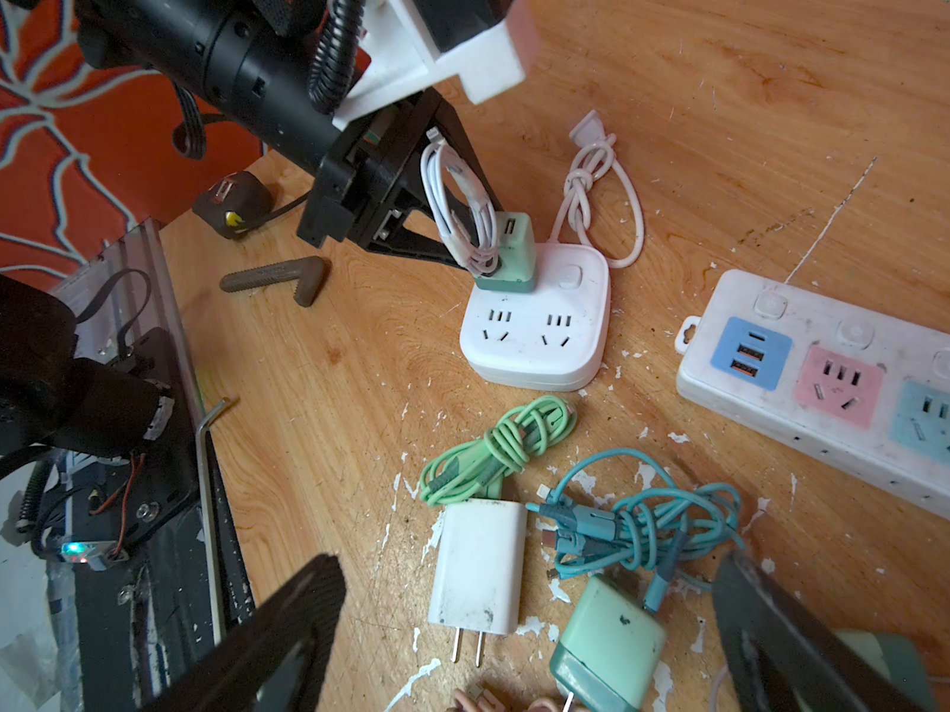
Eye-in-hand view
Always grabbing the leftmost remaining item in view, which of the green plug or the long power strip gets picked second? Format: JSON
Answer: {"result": "the long power strip"}
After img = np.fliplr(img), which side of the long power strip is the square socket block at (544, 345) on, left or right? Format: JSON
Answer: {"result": "right"}
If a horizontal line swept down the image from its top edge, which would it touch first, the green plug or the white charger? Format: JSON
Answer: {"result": "the green plug"}
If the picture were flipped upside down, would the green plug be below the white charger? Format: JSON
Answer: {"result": "yes"}
